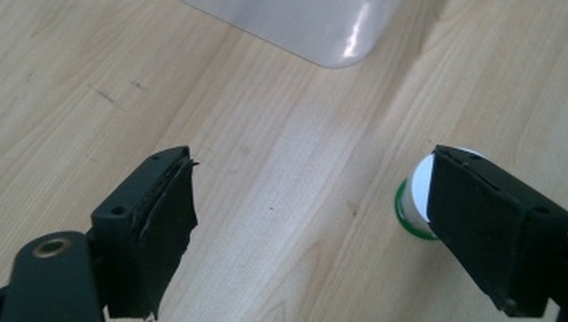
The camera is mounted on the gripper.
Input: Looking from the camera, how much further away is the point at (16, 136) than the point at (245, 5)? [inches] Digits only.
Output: 1.6
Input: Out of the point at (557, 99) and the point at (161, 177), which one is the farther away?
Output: point at (557, 99)
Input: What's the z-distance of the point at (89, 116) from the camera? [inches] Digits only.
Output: 10.1
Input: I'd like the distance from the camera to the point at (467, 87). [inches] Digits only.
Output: 8.7
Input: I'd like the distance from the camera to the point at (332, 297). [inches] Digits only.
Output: 7.9
